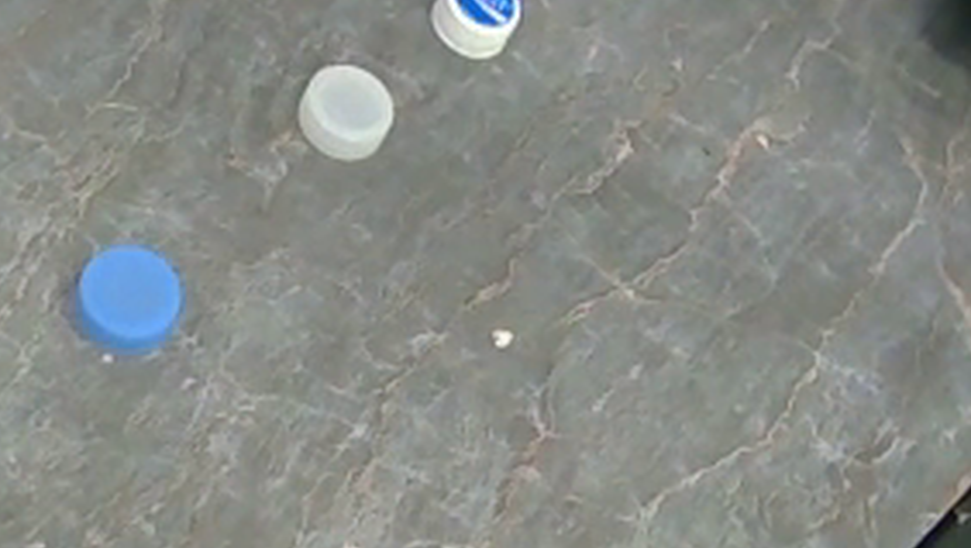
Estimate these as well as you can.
Work out the camera-relative left/right, up/down and forward/back move that takes the plain whitish cap seen at (346,115) to the spot where the blue cap seen at (132,287) is.
Left by 6.7 cm, down by 6.5 cm, back by 4.9 cm.
Does the plain whitish cap seen at (346,115) span less than 2 cm in width? Return a boolean.
False
Is the blue cap seen at (132,287) wider than 1 cm across? Return a boolean.
True
